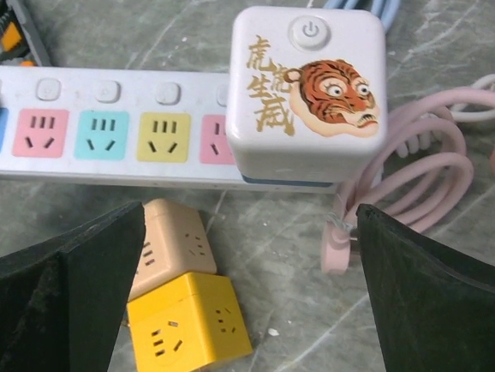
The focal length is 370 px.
**is the yellow cube seen at x=189, y=321 on the right of the claw?
A. Yes
B. No**
B

**When the peach cube seen at x=168, y=248 is moved to the yellow cube seen at x=189, y=321, is the motion up or down in the image?
A. up
B. down**
B

**What sideways direction in this view does the peach cube seen at x=168, y=248 need to be moved for it to be in line with the gripper?
A. left
B. right**
B

